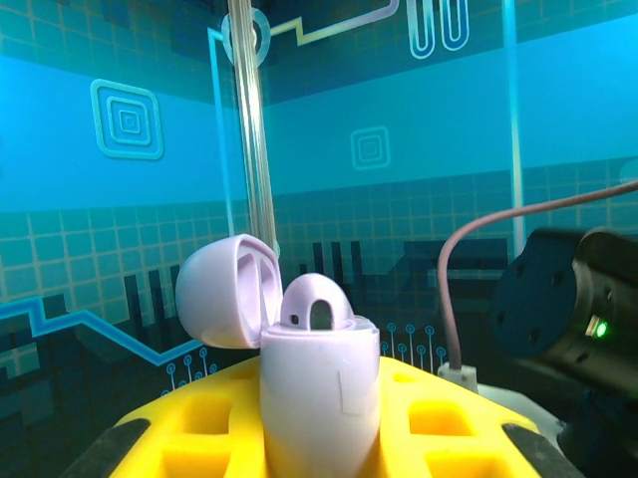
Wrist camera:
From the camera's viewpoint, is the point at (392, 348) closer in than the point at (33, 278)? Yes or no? No
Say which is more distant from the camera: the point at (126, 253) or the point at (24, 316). The point at (126, 253)
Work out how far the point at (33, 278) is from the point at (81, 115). 23.4 cm
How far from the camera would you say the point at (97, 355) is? 54.8 cm
